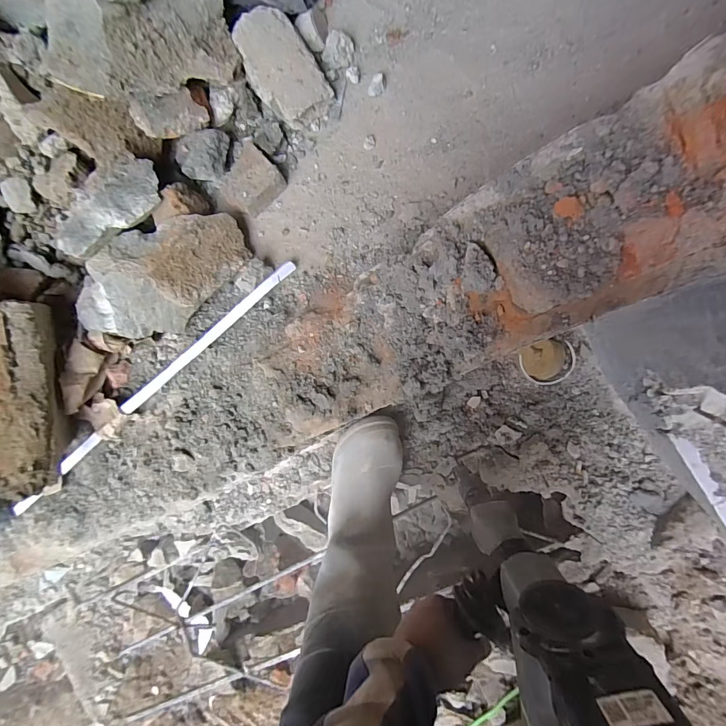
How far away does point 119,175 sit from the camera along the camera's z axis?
0.453m

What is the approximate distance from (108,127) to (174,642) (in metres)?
1.382

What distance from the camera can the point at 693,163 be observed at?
0.246 meters

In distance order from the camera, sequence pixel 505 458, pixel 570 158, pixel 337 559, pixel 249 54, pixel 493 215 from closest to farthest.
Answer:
pixel 570 158 < pixel 493 215 < pixel 249 54 < pixel 337 559 < pixel 505 458

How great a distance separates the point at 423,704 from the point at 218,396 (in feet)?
1.230

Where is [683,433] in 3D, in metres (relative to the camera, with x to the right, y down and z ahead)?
(0.470, 0.102, 0.557)

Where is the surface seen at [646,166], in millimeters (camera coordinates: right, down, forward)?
(193, -133, 250)

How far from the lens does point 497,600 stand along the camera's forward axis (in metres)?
0.441

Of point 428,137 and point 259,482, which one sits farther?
point 259,482

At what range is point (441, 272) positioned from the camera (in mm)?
343

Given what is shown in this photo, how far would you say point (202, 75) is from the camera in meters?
0.449

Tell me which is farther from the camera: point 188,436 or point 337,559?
point 337,559

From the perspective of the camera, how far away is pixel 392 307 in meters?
0.397

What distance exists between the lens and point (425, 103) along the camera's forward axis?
487 mm

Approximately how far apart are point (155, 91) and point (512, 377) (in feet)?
2.099

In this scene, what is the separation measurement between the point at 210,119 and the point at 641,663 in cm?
70.3

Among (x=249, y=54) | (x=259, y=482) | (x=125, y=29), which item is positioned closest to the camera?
(x=125, y=29)

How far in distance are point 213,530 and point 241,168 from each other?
0.687 metres

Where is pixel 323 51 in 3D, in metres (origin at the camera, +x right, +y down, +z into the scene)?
(-0.049, -0.403, 0.491)

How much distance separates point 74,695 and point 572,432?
1.652m

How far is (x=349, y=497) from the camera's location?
0.686 m

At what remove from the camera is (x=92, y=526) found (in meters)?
0.554

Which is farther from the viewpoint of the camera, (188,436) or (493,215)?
(188,436)
